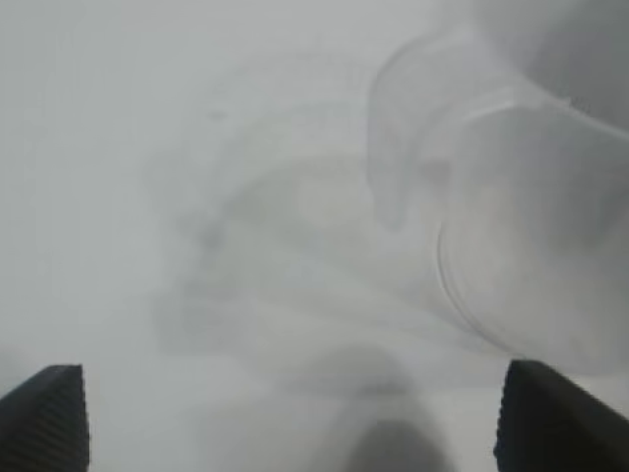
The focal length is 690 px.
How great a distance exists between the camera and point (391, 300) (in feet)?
0.549

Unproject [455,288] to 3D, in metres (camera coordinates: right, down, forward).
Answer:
(0.034, 0.013, 0.169)

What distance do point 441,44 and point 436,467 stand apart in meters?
0.131

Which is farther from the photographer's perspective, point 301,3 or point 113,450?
point 301,3

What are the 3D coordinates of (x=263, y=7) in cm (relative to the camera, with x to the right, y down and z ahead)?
(-1.8, -7.8, 23.7)

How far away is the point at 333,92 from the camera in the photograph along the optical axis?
21.0 centimetres

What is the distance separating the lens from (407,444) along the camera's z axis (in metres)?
0.151

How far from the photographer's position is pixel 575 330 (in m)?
0.164

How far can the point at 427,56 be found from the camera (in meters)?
0.217

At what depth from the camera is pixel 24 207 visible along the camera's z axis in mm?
194

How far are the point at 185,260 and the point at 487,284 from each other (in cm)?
7.7

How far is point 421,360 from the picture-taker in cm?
16.0

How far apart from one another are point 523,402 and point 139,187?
0.407ft

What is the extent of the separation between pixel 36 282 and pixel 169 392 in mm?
50

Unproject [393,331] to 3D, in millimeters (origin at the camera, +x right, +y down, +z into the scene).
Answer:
(19, 23, 163)

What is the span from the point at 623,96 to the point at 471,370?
3.85 inches

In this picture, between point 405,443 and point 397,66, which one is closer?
point 405,443

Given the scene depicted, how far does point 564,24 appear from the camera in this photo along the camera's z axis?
219 mm

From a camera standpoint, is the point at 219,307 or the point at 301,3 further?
the point at 301,3

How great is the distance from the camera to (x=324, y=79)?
214mm

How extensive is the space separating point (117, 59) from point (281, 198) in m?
0.083
